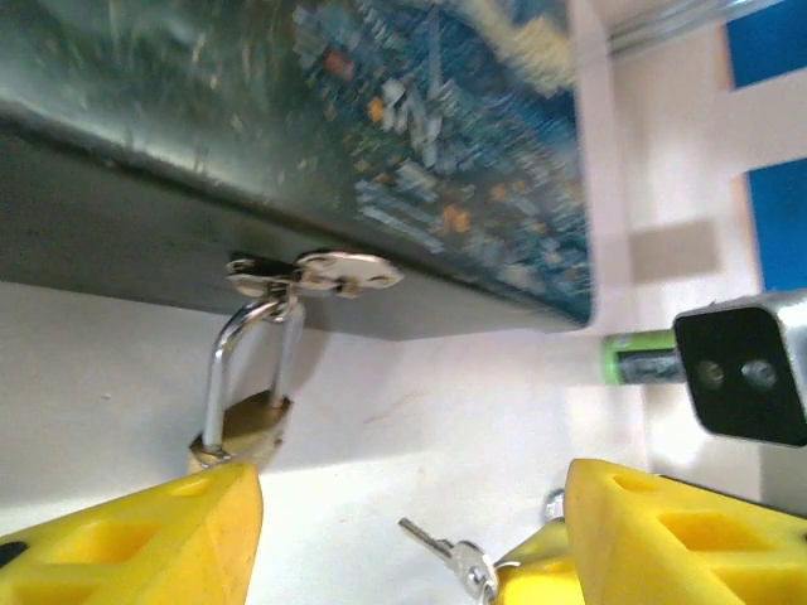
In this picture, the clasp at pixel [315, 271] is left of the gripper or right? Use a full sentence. The clasp at pixel [315, 271] is positioned to the gripper's left.
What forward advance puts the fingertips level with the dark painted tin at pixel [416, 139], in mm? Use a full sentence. The along-axis distance from the fingertips to the dark painted tin at pixel [416, 139] works out to 38 millimetres.
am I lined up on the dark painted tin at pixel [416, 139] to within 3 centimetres nope
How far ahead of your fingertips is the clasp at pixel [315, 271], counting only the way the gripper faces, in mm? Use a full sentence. The fingertips would draw level with the clasp at pixel [315, 271] after a forward move of 15 millimetres.
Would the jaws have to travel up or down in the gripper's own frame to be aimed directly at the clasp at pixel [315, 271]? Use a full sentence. To aim directly at the clasp at pixel [315, 271], the end effector must shift, in its own frame, up.
